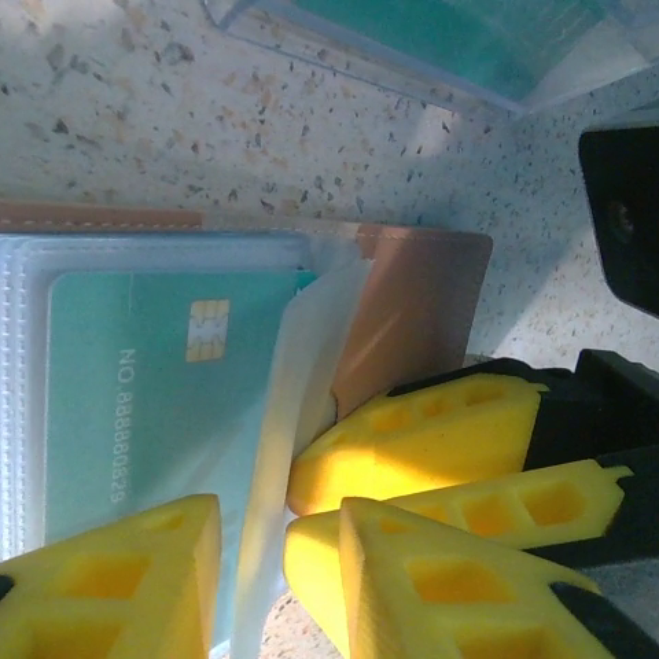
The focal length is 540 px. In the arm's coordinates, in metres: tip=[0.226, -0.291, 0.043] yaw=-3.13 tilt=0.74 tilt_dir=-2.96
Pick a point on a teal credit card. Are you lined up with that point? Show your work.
Teal credit card: pixel (155, 398)
Where the gripper would land if it went straight down: (208, 470)
Gap right in the image ≈ -0.011 m
Gap up in the image ≈ 0.020 m
Image right, in the arm's axes = (cos(yaw), sin(yaw)) = (cos(-3.13), sin(-3.13)) = (-1.000, -0.012)
Image up, in the arm's axes = (-sin(yaw), cos(yaw)) = (0.012, -1.000)
Move = gap right × image right + gap up × image up = -0.011 × (-1.000, -0.012) + 0.020 × (0.012, -1.000) = (0.011, -0.020) m
Goal = tip + move = (0.226, -0.291) + (0.011, -0.020) = (0.237, -0.311) m
Length of the move = √(0.011² + (-0.020)²) = 0.023 m
Lined up (within 0.02 m)? 0.023 ≥ 0.02, so no
